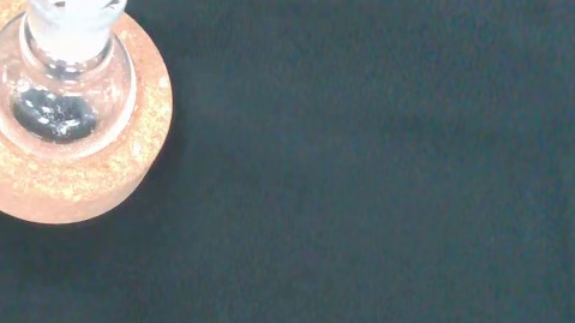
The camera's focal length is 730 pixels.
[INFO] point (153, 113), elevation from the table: 2.8 cm
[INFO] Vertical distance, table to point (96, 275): 0.0 cm
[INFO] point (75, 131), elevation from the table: 3.2 cm
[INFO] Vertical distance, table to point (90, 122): 3.4 cm
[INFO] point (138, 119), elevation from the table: 2.9 cm
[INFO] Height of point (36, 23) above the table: 7.6 cm
